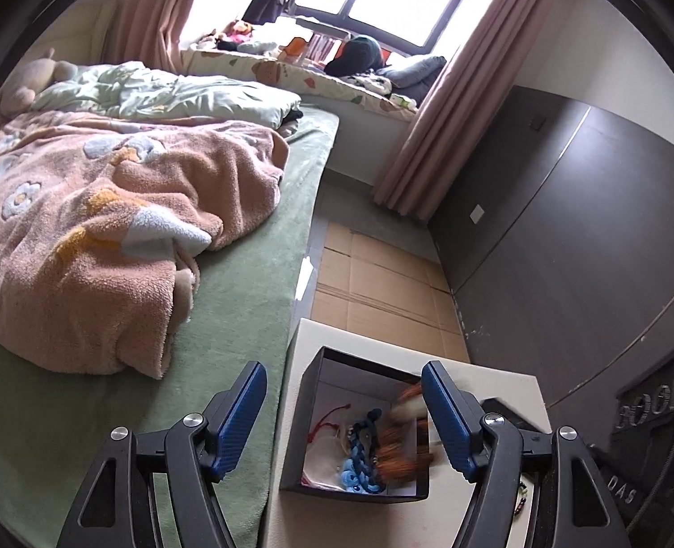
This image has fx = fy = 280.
Prompt: Which is the closer of the two, the dark wall panel near column 563, row 227 or the green-sheeted bed near column 250, row 272?
Response: the green-sheeted bed

Prompt: Quick one: depth of the pink curtain near column 438, row 115 (centimetres)?
Response: about 125.1 centimeters

Prompt: How far is it from point column 546, row 371 over to the green-sheeted bed near column 250, row 272 (centimetres)?
Response: about 88.8 centimeters

Prompt: how far point column 280, row 137 from the pink curtain near column 438, row 115
(Unit: centimetres)
Response: about 112.9 centimeters

Prompt: Is point column 475, row 202 nearer to the point the photo was taken from than point column 573, row 227? Answer yes or no.
Response: no

Prompt: Distance from point column 573, row 227 to the dark wall panel near column 563, row 227 (centimetres)?
Response: about 4.7 centimeters

Prompt: depth of point column 280, row 137
(Unit: centimetres)
Response: about 54.1 centimeters

Prompt: Find the depth of point column 565, row 284. (Unit: centimetres)
Response: about 68.0 centimeters

